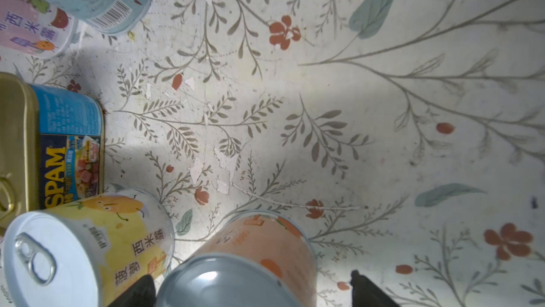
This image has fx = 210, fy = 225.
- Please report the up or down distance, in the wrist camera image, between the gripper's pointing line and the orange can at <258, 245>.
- 1.6 centimeters up.
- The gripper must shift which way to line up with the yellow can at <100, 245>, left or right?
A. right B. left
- B
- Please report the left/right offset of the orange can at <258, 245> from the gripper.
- 0.3 centimeters right.
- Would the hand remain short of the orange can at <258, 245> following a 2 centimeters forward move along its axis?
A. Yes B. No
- B
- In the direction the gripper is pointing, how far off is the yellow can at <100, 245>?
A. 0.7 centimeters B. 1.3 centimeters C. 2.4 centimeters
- C
